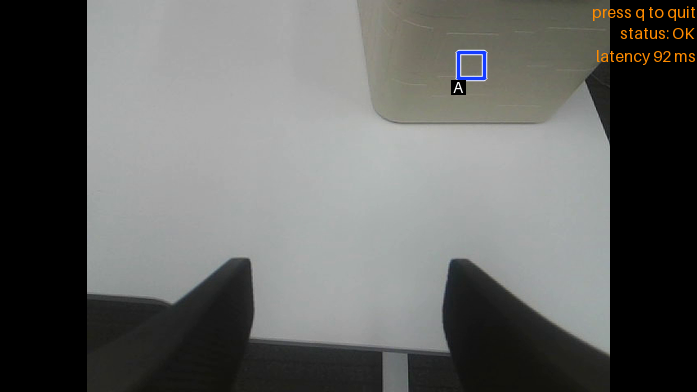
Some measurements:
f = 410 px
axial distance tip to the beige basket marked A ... 231 millimetres
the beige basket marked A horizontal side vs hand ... right
